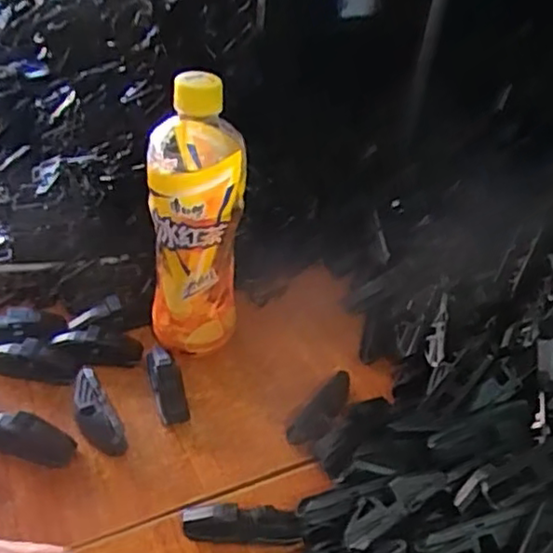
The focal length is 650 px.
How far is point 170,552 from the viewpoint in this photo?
392 millimetres

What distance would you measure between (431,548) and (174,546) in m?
0.15

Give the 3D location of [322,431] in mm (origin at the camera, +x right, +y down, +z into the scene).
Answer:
(33, 111, 464)

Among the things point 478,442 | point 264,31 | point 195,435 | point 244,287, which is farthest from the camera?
point 264,31

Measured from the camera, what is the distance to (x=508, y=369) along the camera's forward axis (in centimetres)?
46.8

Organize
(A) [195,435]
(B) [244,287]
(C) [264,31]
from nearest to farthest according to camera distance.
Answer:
(A) [195,435]
(B) [244,287]
(C) [264,31]

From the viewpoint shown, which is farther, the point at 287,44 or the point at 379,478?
the point at 287,44

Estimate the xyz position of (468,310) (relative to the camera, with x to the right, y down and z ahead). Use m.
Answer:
(0.157, 0.028, 0.530)

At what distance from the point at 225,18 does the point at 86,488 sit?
55.7cm

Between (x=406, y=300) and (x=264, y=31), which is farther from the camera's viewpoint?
(x=264, y=31)

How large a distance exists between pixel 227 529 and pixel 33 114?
526mm

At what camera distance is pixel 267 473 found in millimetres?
443

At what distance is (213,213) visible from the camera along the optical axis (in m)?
0.44

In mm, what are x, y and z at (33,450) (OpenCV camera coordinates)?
(-161, 115, 433)

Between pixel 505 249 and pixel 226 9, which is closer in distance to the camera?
pixel 505 249

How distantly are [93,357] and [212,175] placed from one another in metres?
0.18

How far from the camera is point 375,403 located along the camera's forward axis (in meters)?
0.48

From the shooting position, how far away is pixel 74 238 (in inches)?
22.91

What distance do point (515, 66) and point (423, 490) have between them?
0.45 m

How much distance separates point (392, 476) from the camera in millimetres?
397

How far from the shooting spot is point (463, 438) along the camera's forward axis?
1.361 ft

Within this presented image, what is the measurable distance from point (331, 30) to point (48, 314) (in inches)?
18.89

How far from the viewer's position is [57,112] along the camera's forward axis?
27.09 inches
